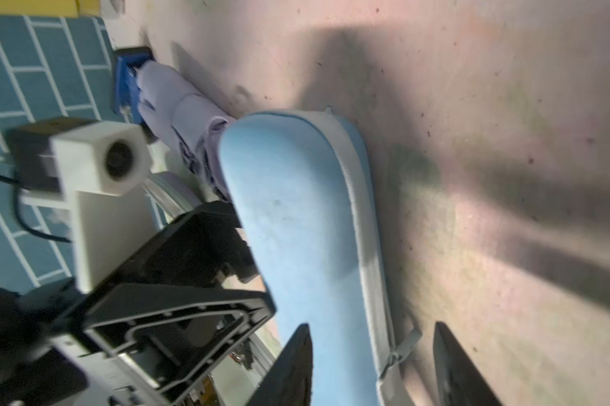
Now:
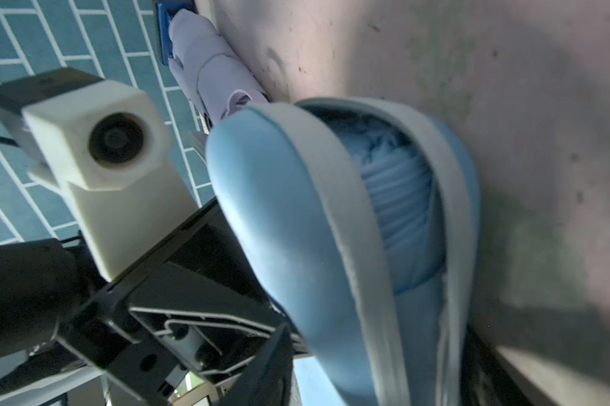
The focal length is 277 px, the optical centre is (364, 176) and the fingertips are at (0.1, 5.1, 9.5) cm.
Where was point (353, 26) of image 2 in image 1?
[305, 64]
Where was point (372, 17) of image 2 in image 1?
[317, 58]
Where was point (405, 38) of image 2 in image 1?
[337, 67]
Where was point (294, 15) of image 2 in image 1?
[260, 60]
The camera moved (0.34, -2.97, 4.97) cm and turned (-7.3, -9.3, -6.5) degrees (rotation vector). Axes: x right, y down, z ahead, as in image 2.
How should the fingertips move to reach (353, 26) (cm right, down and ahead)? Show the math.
Match in image 1: (305, 64)
Lens distortion: small, but non-square pixels can throw off triangulation
Depth ≈ 9.6 cm
Right of the camera ≈ -0.4 cm
Down from the camera ≈ -4.9 cm
Offset = (right, down, depth) − fingertips = (-0.4, -4.9, 9.6) − (0.1, 5.1, 9.5) = (-0.5, -10.0, 0.1) cm
Between the fingers? no
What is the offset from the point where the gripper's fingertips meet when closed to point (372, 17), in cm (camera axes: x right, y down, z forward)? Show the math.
Match in image 1: (317, 58)
Lens distortion: small
Without the rotation = (317, 58) rotated by (7.3, 9.3, 6.5) degrees = (377, 13)
Parallax in x = 377 − 372 = 5 px, too small to triangulate
Depth ≈ 8.7 cm
Right of the camera ≈ 0.3 cm
Down from the camera ≈ -4.7 cm
Offset = (right, down, depth) − fingertips = (0.3, -4.7, 8.7) − (0.1, 5.1, 9.5) = (0.2, -9.8, -0.8) cm
Between the fingers? no
